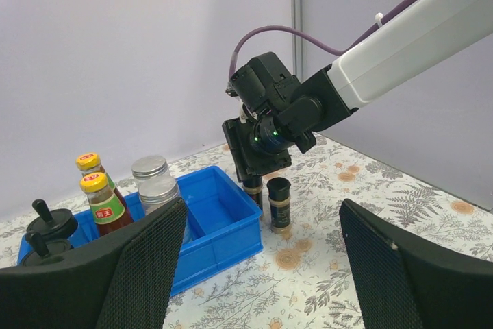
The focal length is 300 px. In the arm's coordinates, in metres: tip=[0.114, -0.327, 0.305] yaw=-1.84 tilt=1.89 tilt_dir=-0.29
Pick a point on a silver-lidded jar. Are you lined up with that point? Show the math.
Silver-lidded jar: at (150, 166)
Spot straight below the gripper: below the image
Offset right in the image ≈ -0.205 m
Offset up in the image ≈ 0.304 m
Image right, in the arm's axes = (cos(yaw), sin(yaw)) = (cos(-1.84), sin(-1.84)) = (-0.266, -0.964)
Image up, in the arm's axes = (-sin(yaw), cos(yaw)) = (0.964, -0.266)
Move = offset right · image right + offset up · image up = -0.205 · (-0.266, -0.964) + 0.304 · (0.964, -0.266) = (0.348, 0.117) m
Goal = tip + move = (0.114, -0.327) + (0.348, 0.117) = (0.462, -0.210) m
Length of the move = √(0.348² + 0.117²) = 0.367 m
Lined up (within 0.02 m)? 0.367 ≥ 0.02, so no
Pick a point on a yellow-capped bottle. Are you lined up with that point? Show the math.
Yellow-capped bottle: at (112, 217)
Spot straight below the gripper: below the image
Offset right in the image ≈ -0.229 m
Offset up in the image ≈ 0.197 m
Image right, in the arm's axes = (cos(yaw), sin(yaw)) = (cos(-1.84), sin(-1.84)) = (-0.266, -0.964)
Image up, in the arm's axes = (-sin(yaw), cos(yaw)) = (0.964, -0.266)
Move = offset right · image right + offset up · image up = -0.229 · (-0.266, -0.964) + 0.197 · (0.964, -0.266) = (0.251, 0.168) m
Goal = tip + move = (0.114, -0.327) + (0.251, 0.168) = (0.365, -0.159) m
Length of the move = √(0.251² + 0.168²) = 0.302 m
Lined up (within 0.02 m)? 0.302 ≥ 0.02, so no
